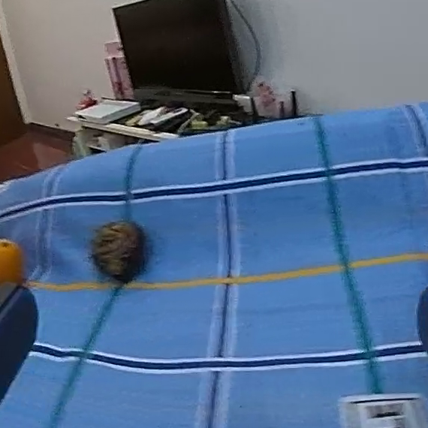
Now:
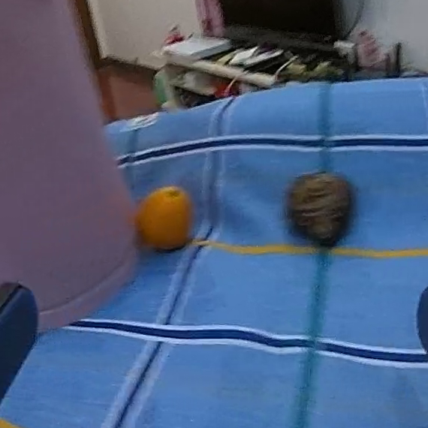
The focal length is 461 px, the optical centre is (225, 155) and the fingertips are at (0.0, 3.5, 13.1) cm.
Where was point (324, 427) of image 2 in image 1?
[78, 414]
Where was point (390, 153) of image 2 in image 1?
[181, 200]
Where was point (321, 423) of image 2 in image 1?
[75, 411]
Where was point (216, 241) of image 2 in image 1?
[44, 281]
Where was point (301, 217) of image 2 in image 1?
[99, 259]
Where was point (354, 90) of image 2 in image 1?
[158, 149]
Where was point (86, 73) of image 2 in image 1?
out of view
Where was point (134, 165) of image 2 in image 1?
out of view
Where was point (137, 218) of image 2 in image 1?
out of view
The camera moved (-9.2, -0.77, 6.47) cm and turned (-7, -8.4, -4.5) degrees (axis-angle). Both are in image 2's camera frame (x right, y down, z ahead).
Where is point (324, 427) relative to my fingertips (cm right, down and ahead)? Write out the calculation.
In image 1: (78, 414)
Lens distortion: too large to triangulate
Estimated depth ≈ 15.7 cm
Right of the camera ≈ 3.9 cm
Down from the camera ≈ 10.8 cm
Offset = (right, down, depth) − fingertips = (3.9, 10.8, 15.7) − (0.0, 3.5, 13.1) = (3.9, 7.3, 2.6) cm
Between the fingers? no
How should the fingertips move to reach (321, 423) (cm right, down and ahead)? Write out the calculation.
In image 1: (75, 411)
Lens distortion: too large to triangulate
Estimated depth ≈ 16.0 cm
Right of the camera ≈ 3.8 cm
Down from the camera ≈ 10.8 cm
Offset = (right, down, depth) − fingertips = (3.8, 10.8, 16.0) − (0.0, 3.5, 13.1) = (3.8, 7.3, 2.9) cm
Between the fingers? no
